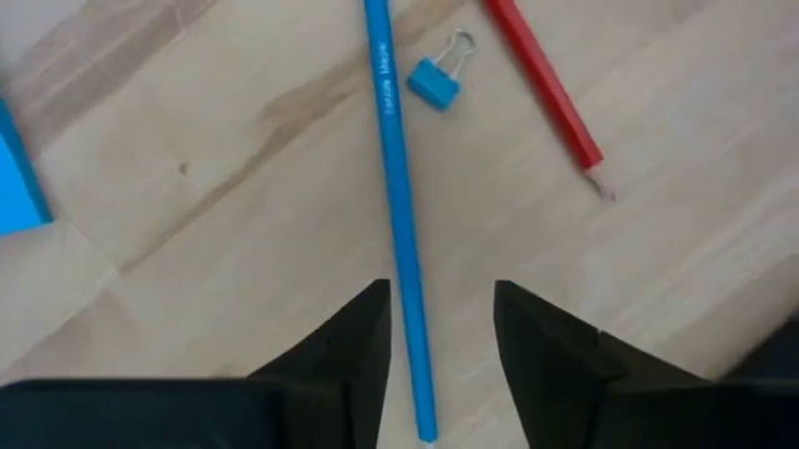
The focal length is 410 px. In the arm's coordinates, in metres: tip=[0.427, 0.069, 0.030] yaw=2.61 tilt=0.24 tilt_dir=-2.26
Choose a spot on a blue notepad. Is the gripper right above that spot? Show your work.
Blue notepad: pixel (15, 176)
Spot straight below the gripper: (428, 267)
Offset right in the image ≈ -0.131 m
Offset up in the image ≈ 0.031 m
Image right, in the arm's axes = (cos(yaw), sin(yaw)) = (cos(2.61), sin(2.61)) = (-0.862, 0.507)
Image up, in the arm's axes = (-sin(yaw), cos(yaw)) = (-0.507, -0.862)
Move = offset right × image right + offset up × image up = -0.131 × (-0.862, 0.507) + 0.031 × (-0.507, -0.862) = (0.097, -0.093) m
Goal = tip + move = (0.427, 0.069) + (0.097, -0.093) = (0.524, -0.024) m
Length of the move = √(0.097² + (-0.093)²) = 0.134 m
Lined up (within 0.02 m)? 0.134 ≥ 0.02, so no
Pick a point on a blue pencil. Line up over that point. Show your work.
Blue pencil: pixel (397, 212)
Spot straight below the gripper: (428, 267)
Offset right in the image ≈ -0.010 m
Offset up in the image ≈ 0.019 m
Image right, in the arm's axes = (cos(yaw), sin(yaw)) = (cos(2.61), sin(2.61)) = (-0.862, 0.507)
Image up, in the arm's axes = (-sin(yaw), cos(yaw)) = (-0.507, -0.862)
Move = offset right × image right + offset up × image up = -0.010 × (-0.862, 0.507) + 0.019 × (-0.507, -0.862) = (-0.001, -0.021) m
Goal = tip + move = (0.427, 0.069) + (-0.001, -0.021) = (0.426, 0.048) m
Length of the move = √((-0.001)² + (-0.021)²) = 0.021 m
Lined up to begin with (within 0.02 m)? 0.021 ≥ 0.02, so no
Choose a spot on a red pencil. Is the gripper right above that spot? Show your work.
Red pencil: pixel (546, 92)
Spot straight below the gripper: (428, 267)
Offset right in the image ≈ 0.037 m
Offset up in the image ≈ 0.059 m
Image right, in the arm's axes = (cos(yaw), sin(yaw)) = (cos(2.61), sin(2.61)) = (-0.862, 0.507)
Image up, in the arm's axes = (-sin(yaw), cos(yaw)) = (-0.507, -0.862)
Move = offset right × image right + offset up × image up = 0.037 × (-0.862, 0.507) + 0.059 × (-0.507, -0.862) = (-0.062, -0.032) m
Goal = tip + move = (0.427, 0.069) + (-0.062, -0.032) = (0.365, 0.037) m
Length of the move = √((-0.062)² + (-0.032)²) = 0.070 m
Lined up (within 0.02 m)? 0.070 ≥ 0.02, so no
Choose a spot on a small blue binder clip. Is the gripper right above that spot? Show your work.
Small blue binder clip: pixel (436, 77)
Spot straight below the gripper: (428, 267)
Offset right in the image ≈ 0.001 m
Offset up in the image ≈ 0.063 m
Image right, in the arm's axes = (cos(yaw), sin(yaw)) = (cos(2.61), sin(2.61)) = (-0.862, 0.507)
Image up, in the arm's axes = (-sin(yaw), cos(yaw)) = (-0.507, -0.862)
Move = offset right × image right + offset up × image up = 0.001 × (-0.862, 0.507) + 0.063 × (-0.507, -0.862) = (-0.033, -0.054) m
Goal = tip + move = (0.427, 0.069) + (-0.033, -0.054) = (0.394, 0.015) m
Length of the move = √((-0.033)² + (-0.054)²) = 0.063 m
Lined up (within 0.02 m)? 0.063 ≥ 0.02, so no
